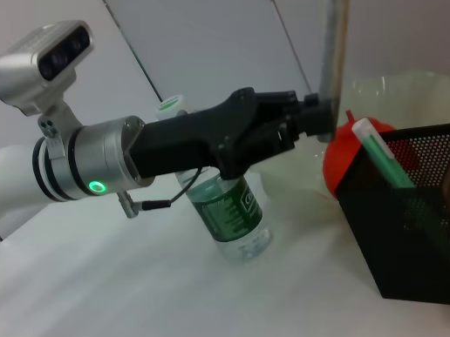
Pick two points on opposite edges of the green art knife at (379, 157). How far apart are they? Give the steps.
Actual size ≈ 1.4 cm
Endpoints: (373, 162), (390, 151)
Size in the image = √((390 − 373)² + (162 − 151)²) = 20 px
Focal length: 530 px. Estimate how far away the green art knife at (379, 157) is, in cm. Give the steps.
Depth = focal length × actual size / size in the image = 530 × 1.4 / 20 = 37.1 cm
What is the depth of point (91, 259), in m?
0.71
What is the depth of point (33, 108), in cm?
38.8
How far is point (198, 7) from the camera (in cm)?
76.9
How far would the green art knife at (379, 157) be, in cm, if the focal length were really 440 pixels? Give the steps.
Depth = focal length × actual size / size in the image = 440 × 1.4 / 20 = 30.8 cm
